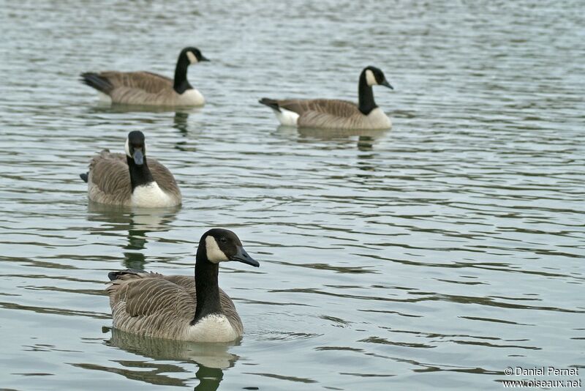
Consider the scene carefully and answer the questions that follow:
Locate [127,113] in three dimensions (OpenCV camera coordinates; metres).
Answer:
(-3.69, -1.82, 27.36)

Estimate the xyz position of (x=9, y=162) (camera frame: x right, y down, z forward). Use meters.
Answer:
(-4.65, -0.55, 20.11)

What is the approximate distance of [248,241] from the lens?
15.3 meters

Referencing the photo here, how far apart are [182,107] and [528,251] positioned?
1460 centimetres

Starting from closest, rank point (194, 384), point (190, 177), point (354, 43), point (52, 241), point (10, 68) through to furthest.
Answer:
point (194, 384), point (52, 241), point (190, 177), point (10, 68), point (354, 43)

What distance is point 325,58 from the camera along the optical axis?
34.9m

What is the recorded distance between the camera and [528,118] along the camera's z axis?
2614cm

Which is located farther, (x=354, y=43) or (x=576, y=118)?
(x=354, y=43)

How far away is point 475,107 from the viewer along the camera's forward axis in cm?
2755

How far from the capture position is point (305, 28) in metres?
41.7

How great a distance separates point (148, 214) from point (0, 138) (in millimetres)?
6185

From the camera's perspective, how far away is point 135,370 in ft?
34.3

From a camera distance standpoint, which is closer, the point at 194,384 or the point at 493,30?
the point at 194,384

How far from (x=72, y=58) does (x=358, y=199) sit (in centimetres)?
1691

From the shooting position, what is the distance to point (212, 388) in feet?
33.0

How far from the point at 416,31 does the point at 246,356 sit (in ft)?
102

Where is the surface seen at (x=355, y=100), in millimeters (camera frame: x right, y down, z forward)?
(1516, -2270, 29344)

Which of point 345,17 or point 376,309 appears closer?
point 376,309

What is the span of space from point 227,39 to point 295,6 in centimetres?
1088

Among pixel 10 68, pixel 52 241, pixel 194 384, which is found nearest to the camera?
pixel 194 384

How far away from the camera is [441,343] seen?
11.3 m

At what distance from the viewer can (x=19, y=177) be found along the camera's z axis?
18.9 m

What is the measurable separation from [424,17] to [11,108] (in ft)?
75.2
